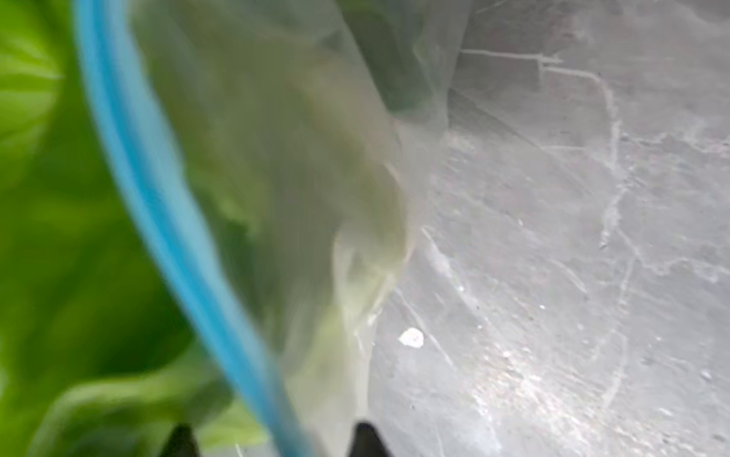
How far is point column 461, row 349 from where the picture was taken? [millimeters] 306
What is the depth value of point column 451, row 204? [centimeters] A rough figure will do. 30
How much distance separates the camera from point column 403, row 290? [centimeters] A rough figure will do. 32
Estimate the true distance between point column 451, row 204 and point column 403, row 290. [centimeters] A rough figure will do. 5
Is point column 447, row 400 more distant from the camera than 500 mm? no
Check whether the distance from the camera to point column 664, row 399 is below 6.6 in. no
